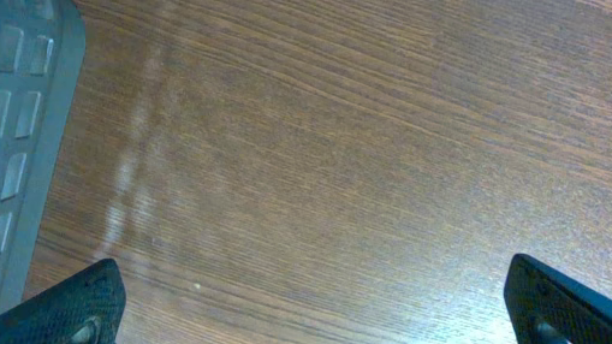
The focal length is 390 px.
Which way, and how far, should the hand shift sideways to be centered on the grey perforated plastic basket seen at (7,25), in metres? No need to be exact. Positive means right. -0.15
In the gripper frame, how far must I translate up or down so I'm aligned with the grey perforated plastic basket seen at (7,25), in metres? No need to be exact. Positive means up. 0.04
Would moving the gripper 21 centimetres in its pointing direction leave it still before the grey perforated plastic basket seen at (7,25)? No.
